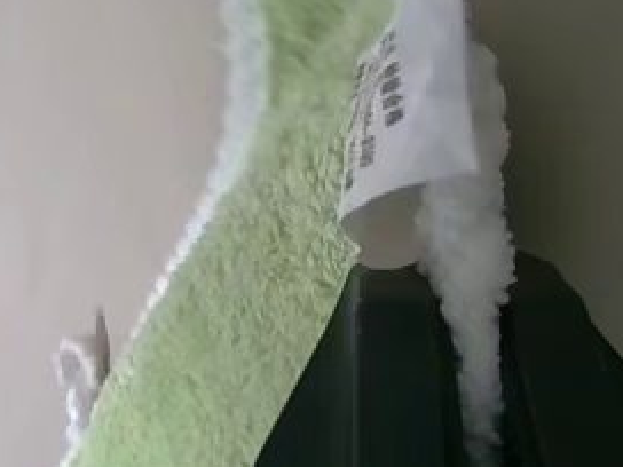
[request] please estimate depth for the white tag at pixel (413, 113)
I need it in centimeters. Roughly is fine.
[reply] About 8 cm
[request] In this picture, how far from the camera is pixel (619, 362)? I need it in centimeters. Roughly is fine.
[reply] About 7 cm
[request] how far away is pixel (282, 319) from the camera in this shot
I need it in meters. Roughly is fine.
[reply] About 0.13 m
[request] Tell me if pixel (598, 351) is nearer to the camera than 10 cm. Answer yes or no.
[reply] Yes
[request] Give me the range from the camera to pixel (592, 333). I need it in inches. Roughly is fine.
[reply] About 3 in
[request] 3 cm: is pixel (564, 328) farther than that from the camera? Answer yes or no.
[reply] Yes
